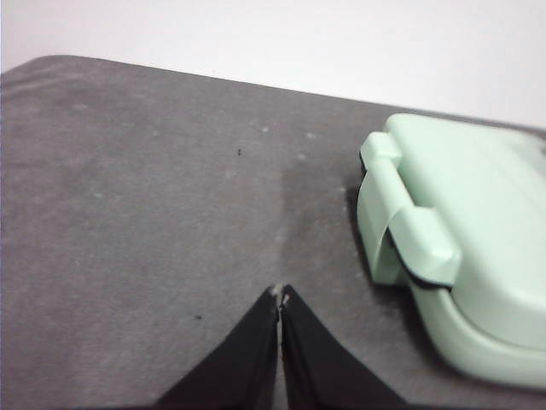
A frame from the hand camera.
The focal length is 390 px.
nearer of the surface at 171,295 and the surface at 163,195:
the surface at 171,295
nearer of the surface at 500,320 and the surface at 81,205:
the surface at 500,320
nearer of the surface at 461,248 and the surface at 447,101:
the surface at 461,248
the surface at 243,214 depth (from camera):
36 centimetres
